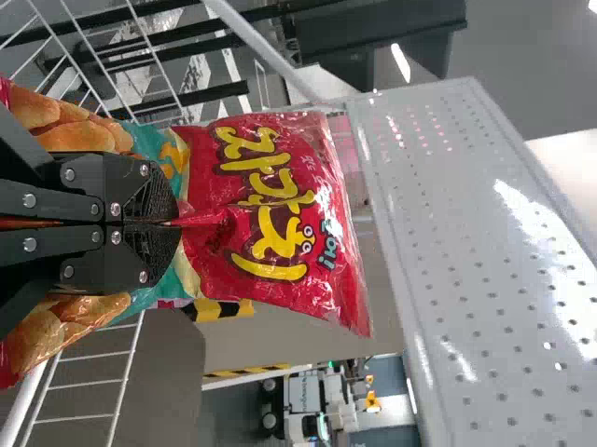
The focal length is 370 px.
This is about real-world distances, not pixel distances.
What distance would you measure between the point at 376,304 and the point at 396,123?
123.1 centimetres

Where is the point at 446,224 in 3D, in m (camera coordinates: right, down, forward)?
(0.144, 0.004, 0.369)

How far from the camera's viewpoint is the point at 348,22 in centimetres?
156.3

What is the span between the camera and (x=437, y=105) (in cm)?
50.0

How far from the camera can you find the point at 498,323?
298 millimetres

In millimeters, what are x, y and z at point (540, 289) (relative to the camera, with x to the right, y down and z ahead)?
(203, 58, 311)

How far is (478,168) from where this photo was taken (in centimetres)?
41.3

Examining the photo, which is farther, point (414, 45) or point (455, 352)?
point (414, 45)

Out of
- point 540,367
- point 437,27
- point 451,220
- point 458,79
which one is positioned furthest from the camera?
point 437,27

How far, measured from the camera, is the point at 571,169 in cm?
164.1

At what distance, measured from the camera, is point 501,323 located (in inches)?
11.71

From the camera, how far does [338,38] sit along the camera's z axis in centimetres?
157.2

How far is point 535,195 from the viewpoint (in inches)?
14.81

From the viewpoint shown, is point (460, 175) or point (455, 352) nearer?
point (455, 352)

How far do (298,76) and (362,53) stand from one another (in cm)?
124.4

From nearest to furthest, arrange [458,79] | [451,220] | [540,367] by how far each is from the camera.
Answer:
1. [540,367]
2. [451,220]
3. [458,79]

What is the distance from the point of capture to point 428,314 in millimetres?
312

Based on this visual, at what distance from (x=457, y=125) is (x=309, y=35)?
1.317 metres

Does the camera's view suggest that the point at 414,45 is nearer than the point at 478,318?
No

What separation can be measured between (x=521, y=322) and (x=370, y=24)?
5.141ft

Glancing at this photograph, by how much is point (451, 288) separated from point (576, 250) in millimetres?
120

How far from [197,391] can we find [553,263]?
3.378 ft

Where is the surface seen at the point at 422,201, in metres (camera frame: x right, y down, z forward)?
(0.128, -0.021, 0.394)
